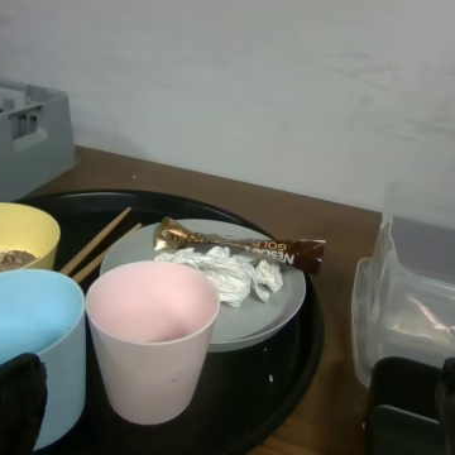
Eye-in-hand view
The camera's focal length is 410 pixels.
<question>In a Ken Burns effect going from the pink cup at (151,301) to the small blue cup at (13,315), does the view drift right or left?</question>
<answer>left</answer>
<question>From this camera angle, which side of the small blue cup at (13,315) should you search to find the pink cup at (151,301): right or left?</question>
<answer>right</answer>
